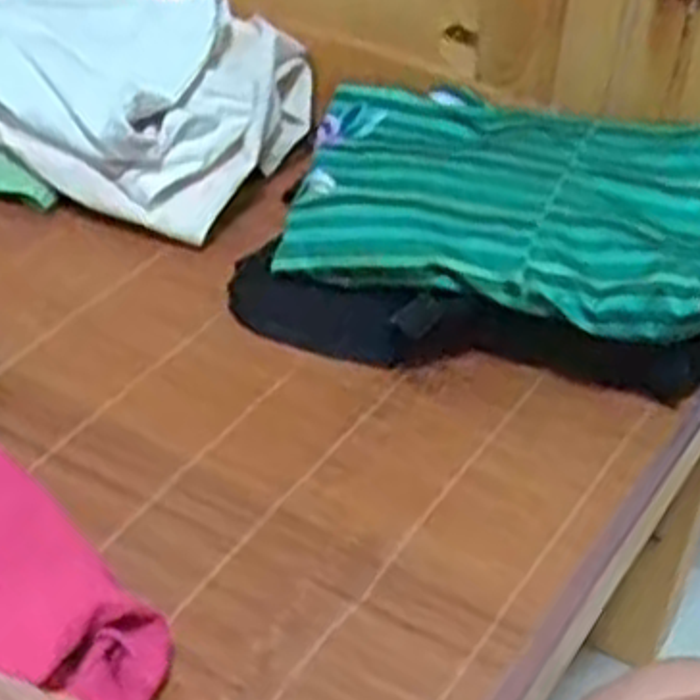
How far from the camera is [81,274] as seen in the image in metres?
0.761

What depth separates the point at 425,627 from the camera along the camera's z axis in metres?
0.536

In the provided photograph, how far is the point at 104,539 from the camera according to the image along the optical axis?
585 mm

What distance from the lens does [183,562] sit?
57.4cm

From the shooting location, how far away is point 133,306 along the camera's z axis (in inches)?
29.08

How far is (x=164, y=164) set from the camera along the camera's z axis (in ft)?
2.492

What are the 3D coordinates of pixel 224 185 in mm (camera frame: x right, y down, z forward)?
(-75, -98, 770)

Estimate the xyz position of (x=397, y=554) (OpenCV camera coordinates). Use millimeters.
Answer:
(22, 95, 566)

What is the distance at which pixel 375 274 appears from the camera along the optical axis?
0.667m

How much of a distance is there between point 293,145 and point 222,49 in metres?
0.074

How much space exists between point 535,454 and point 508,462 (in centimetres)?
1.5

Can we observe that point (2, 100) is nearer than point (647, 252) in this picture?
No

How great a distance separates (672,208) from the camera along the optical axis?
64.2 centimetres

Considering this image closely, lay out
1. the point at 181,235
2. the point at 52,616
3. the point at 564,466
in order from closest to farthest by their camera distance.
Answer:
the point at 52,616 → the point at 564,466 → the point at 181,235

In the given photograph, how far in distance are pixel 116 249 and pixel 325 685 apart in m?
0.357

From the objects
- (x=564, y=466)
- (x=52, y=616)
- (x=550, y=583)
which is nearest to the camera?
(x=52, y=616)

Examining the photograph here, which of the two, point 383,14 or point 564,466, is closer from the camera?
point 564,466

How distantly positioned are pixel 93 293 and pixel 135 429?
12.8 cm

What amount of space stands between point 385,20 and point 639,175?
0.786 feet

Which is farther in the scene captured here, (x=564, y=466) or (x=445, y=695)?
(x=564, y=466)

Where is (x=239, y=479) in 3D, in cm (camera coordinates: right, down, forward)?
(-5.4, 6.4, 61.3)

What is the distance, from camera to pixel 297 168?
0.811m

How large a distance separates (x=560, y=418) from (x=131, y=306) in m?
0.263
